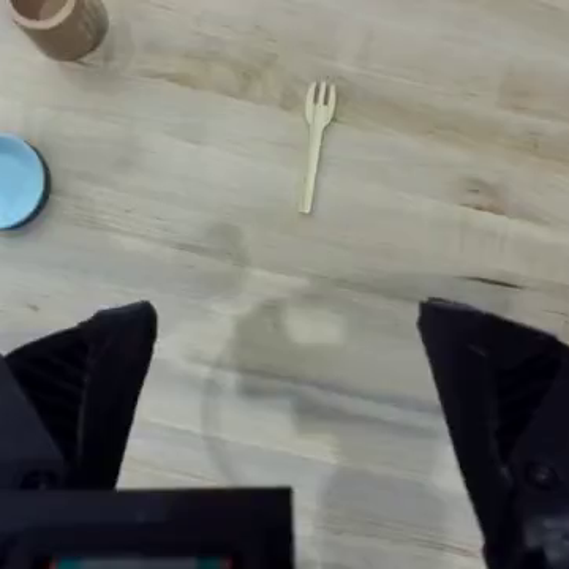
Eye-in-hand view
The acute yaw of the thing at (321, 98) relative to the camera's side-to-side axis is 86 deg.
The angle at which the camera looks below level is 88 deg.
